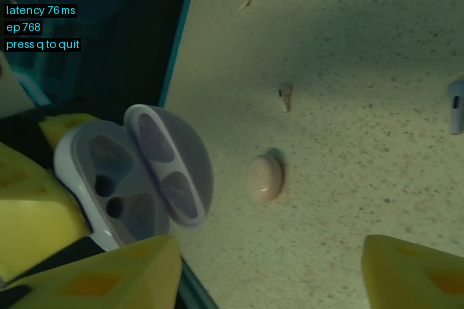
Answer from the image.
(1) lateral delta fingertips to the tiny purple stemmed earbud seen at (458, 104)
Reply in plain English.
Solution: Estimate: 4.4 in to the right.
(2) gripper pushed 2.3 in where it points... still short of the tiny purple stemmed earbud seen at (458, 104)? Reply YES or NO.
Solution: YES
